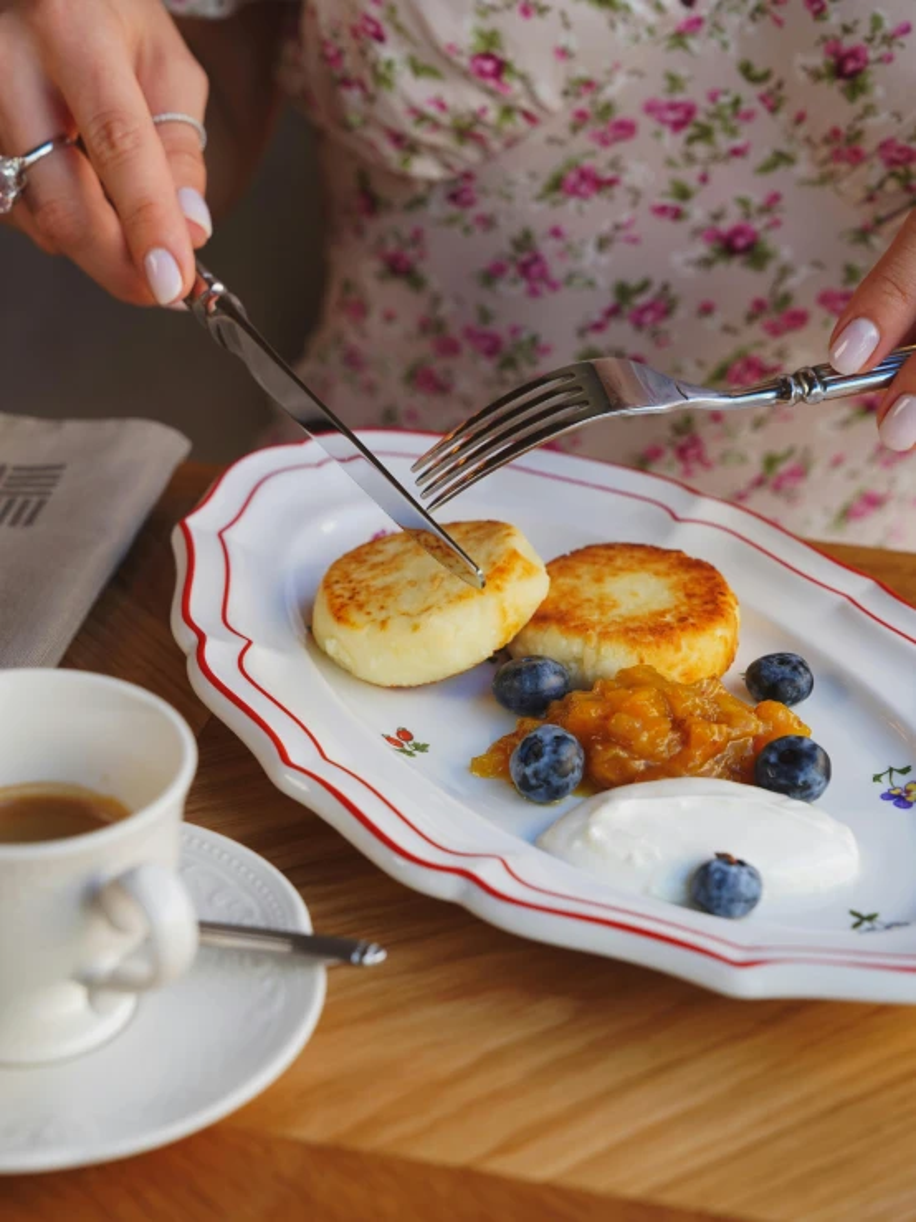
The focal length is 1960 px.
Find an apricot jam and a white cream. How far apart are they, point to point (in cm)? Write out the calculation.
Apricot jam: pixel (657, 730), depth ≈ 48.1 cm
White cream: pixel (703, 830), depth ≈ 44.8 cm
Gap across the image ≈ 2.2 cm
Depth gap = 48.1 − 44.8 = 3.3 cm
Total distance = √(gap across the image² + depth gap²) = √(2.2² + 3.3²) = 4.0 cm
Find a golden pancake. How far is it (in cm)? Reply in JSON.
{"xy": [425, 606], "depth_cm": 51.6}
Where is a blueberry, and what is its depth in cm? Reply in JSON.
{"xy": [548, 764], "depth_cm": 47.0}
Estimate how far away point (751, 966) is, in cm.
40.7
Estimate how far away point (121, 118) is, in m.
0.534
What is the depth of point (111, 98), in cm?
53.7
